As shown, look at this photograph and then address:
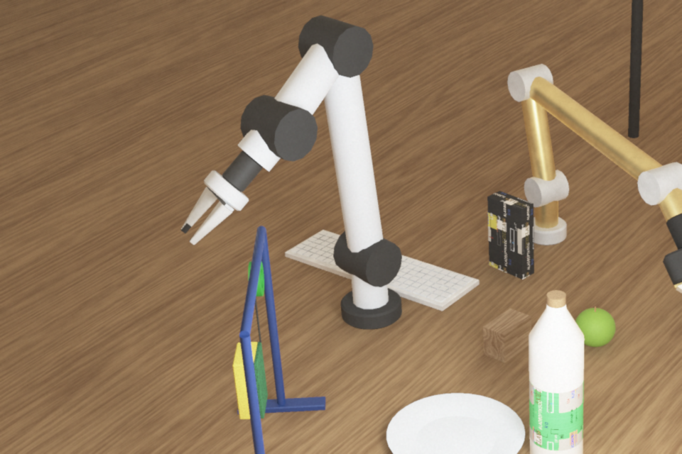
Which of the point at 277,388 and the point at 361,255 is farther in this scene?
the point at 361,255

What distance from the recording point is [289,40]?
4224 millimetres

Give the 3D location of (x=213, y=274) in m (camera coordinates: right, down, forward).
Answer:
(-0.280, 0.105, 2.828)

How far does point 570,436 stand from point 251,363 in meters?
0.566

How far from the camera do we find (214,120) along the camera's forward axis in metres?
3.646

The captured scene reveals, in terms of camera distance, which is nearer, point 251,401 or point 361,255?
point 251,401

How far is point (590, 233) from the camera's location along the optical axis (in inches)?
112.89

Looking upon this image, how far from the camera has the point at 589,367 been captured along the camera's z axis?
239.5 cm

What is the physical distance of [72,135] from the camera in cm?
362.1

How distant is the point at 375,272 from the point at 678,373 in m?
0.601

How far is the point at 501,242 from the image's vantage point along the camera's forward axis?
8.911 feet

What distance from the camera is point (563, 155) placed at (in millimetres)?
3252

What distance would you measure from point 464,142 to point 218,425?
1322 mm

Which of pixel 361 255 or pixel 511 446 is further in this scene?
pixel 361 255

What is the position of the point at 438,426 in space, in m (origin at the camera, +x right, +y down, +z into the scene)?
(0.172, 0.351, 2.259)

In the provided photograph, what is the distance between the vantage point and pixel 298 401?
2348 millimetres

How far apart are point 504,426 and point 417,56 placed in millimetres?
1969
